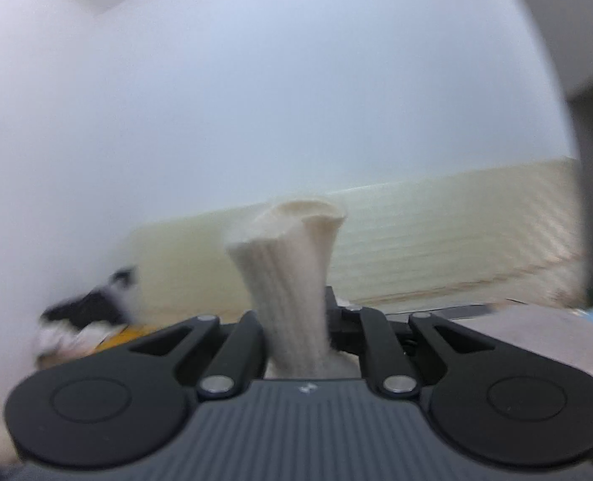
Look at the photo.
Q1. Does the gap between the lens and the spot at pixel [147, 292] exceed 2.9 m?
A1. no

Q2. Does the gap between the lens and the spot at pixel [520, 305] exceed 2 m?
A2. no

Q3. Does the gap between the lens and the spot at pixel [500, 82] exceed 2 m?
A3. no

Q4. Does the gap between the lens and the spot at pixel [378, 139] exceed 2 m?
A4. no

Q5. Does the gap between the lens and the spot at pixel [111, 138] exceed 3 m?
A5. no

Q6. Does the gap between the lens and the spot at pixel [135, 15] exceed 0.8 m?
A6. yes

